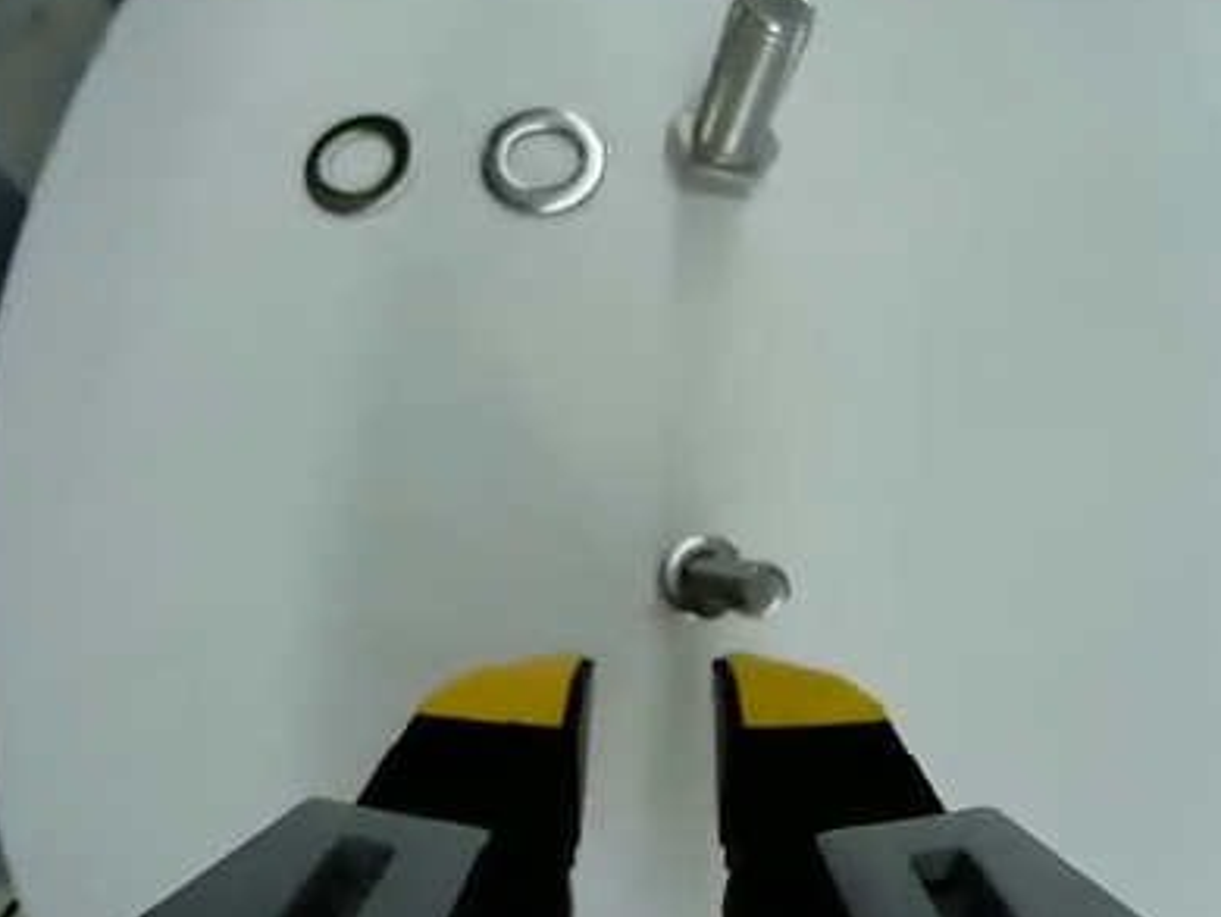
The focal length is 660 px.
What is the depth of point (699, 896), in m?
0.136
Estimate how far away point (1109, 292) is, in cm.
19.5
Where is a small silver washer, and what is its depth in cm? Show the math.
Position in the image: (555, 198)
Edges: (483, 162), (605, 162)
Size in pixels = 605 − 483 = 122 px
True size ≈ 3.5 cm
Distance from the camera = focal length × true size ÷ size in pixels = 660 × 3.5 ÷ 122 = 18.9 cm
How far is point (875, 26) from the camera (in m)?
0.215
